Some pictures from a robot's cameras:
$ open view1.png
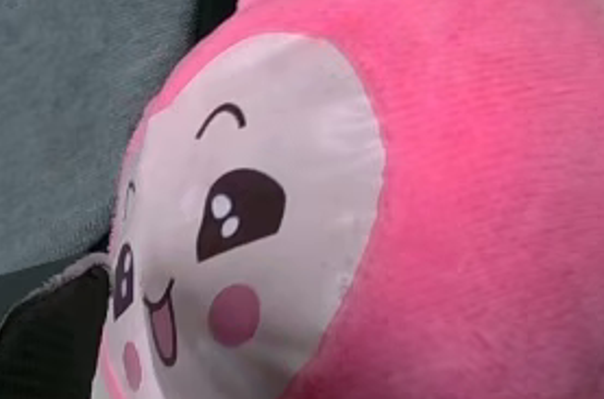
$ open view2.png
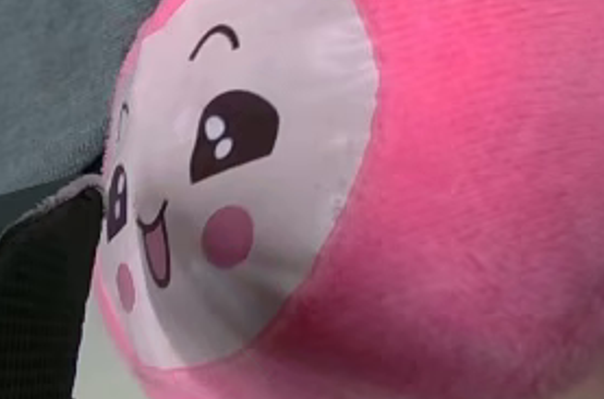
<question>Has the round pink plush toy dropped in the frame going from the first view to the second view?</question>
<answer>no</answer>
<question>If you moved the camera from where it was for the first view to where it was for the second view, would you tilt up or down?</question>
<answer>down</answer>
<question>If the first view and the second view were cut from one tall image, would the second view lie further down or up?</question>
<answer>down</answer>
